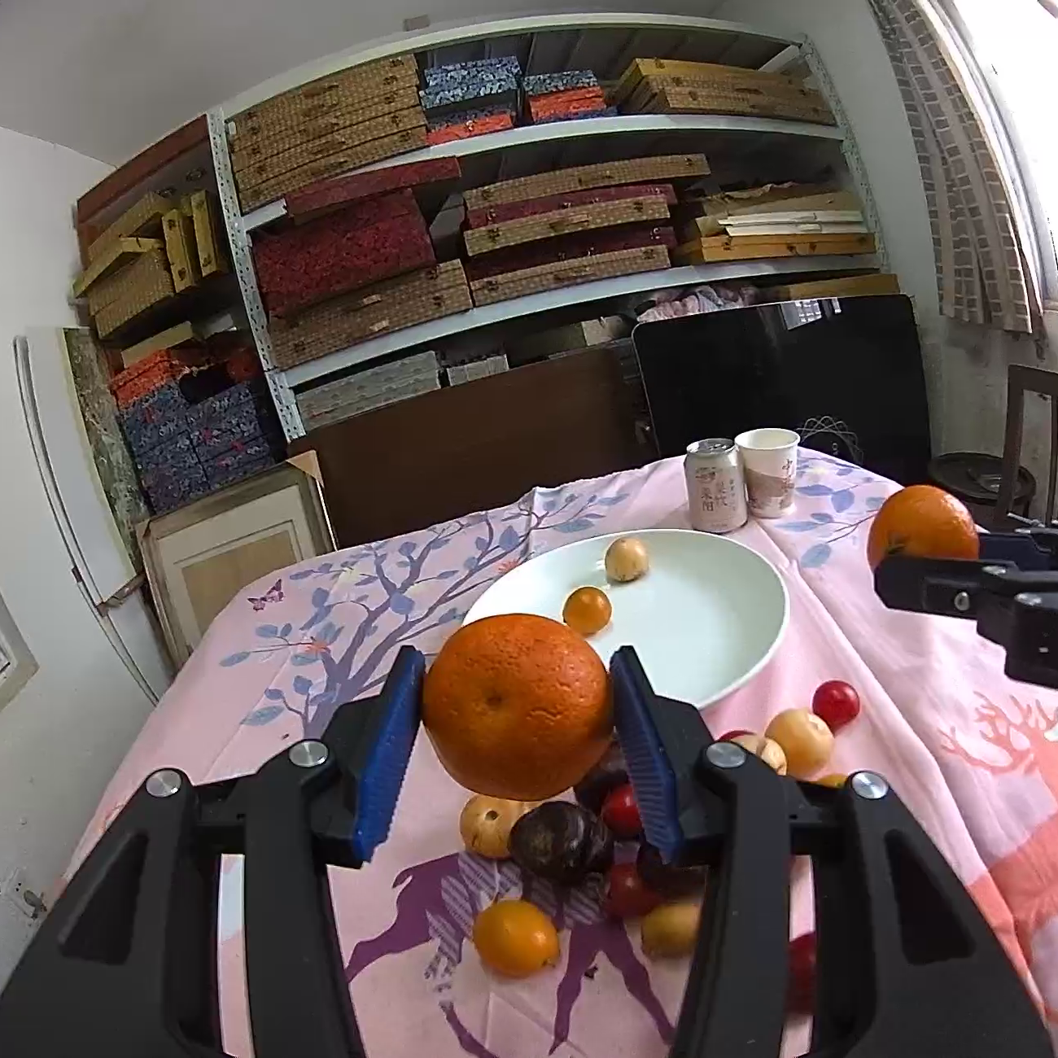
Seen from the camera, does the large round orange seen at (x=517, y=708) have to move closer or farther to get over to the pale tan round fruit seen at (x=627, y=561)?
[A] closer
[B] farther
B

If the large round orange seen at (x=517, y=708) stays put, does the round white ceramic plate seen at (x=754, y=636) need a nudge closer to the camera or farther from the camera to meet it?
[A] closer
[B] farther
A

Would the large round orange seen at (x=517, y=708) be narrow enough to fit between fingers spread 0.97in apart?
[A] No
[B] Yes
A

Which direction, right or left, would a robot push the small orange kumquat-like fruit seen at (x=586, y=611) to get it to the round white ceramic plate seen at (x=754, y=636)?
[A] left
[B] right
B

